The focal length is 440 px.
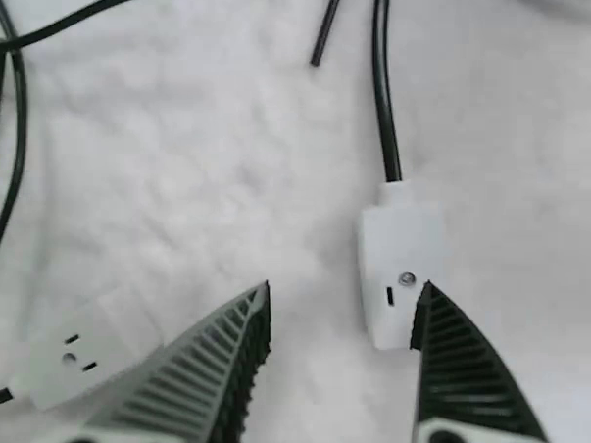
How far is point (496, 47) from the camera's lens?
0.162m

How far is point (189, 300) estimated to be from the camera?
0.614 ft

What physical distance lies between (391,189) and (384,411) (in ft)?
0.294

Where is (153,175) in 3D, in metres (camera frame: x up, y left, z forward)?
(0.019, 0.059, 0.184)

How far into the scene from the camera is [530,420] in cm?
7.9

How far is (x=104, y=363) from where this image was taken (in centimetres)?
17.8

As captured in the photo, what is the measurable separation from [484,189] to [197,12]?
131 millimetres

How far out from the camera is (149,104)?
0.182 m

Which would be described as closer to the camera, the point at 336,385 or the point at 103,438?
the point at 103,438

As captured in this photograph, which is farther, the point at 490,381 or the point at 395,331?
the point at 395,331

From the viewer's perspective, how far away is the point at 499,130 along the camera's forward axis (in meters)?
0.164

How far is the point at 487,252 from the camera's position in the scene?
6.64 inches

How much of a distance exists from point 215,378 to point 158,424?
0.050 ft

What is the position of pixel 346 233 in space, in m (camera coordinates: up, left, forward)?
(-0.005, -0.020, 0.176)

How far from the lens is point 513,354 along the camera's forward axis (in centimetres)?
17.1

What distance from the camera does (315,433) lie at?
185mm

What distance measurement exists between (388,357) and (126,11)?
175 millimetres

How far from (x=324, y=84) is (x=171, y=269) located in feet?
0.322

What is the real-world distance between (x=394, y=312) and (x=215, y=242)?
0.077m

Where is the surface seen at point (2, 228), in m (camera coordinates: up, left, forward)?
(-0.003, 0.127, 0.193)

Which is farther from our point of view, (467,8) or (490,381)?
(467,8)
